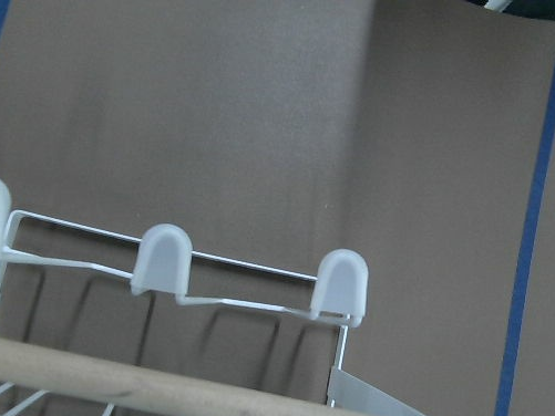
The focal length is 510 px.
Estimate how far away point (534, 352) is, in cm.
36.5
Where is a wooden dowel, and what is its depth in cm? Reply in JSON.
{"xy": [63, 373], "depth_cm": 16.6}
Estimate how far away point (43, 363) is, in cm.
16.6
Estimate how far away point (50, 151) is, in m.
0.344
